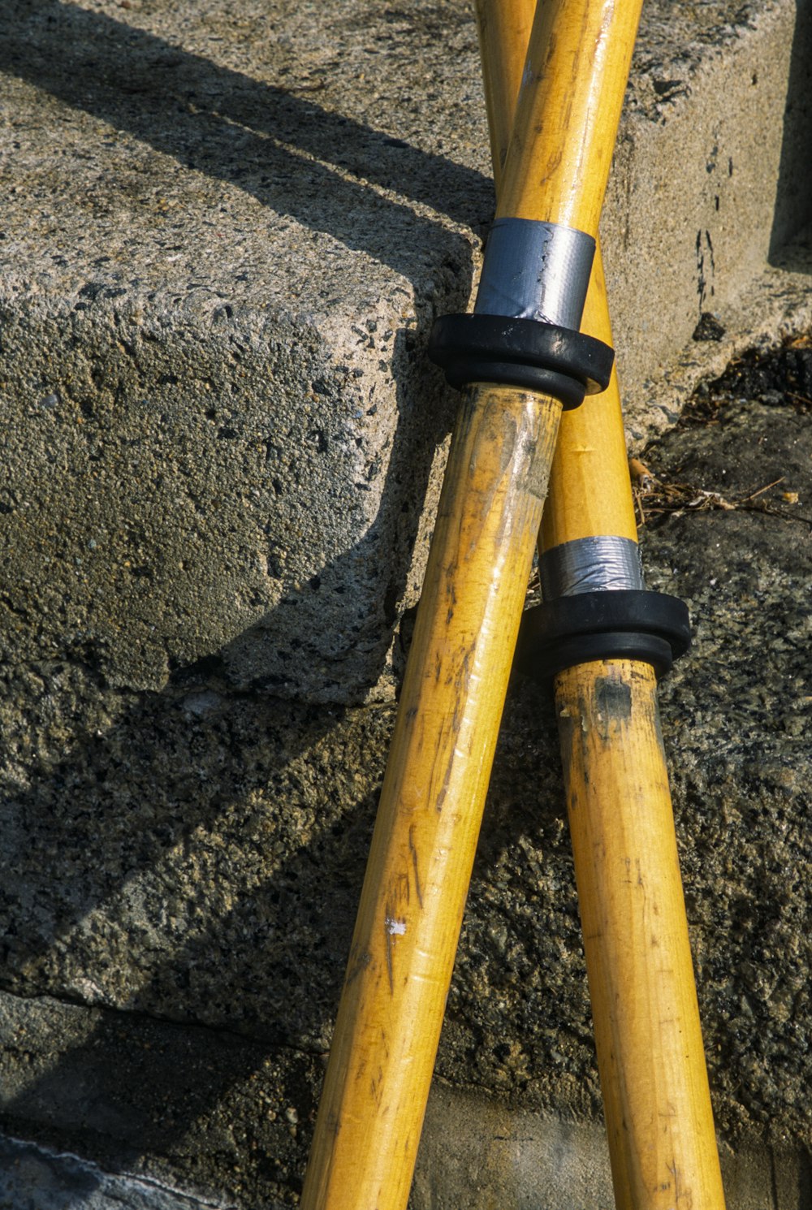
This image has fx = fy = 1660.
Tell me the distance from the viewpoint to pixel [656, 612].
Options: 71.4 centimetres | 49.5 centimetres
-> 71.4 centimetres
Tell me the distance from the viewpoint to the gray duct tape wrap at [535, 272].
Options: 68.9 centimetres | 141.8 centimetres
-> 68.9 centimetres
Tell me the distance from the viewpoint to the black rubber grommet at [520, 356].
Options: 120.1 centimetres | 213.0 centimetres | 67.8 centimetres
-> 67.8 centimetres
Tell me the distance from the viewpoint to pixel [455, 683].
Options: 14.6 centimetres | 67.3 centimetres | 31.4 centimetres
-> 67.3 centimetres
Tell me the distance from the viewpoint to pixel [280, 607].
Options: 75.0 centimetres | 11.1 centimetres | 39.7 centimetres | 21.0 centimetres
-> 75.0 centimetres
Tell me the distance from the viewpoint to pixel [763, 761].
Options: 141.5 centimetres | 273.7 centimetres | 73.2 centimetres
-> 73.2 centimetres
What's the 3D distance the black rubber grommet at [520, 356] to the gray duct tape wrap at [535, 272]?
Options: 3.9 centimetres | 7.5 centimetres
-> 3.9 centimetres
